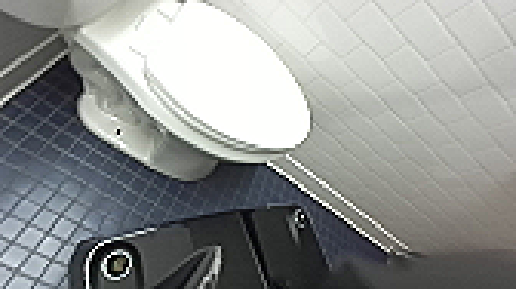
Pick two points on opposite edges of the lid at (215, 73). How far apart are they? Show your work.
Actual size ≈ 42.2 cm
Opposite edges: (163, 34), (303, 139)
Size in the image = √((303 - 163)² + (139 - 34)²) = 175 px
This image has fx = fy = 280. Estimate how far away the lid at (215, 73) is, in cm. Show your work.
Depth = focal length · actual size / size in the image = 280 · 42.2 / 175 = 67.5 cm
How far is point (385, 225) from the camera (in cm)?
142.6
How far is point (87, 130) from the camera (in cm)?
91.6
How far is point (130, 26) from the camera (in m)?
0.60
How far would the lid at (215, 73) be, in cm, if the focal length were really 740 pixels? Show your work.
Depth = focal length · actual size / size in the image = 740 · 42.2 / 175 = 178.4 cm
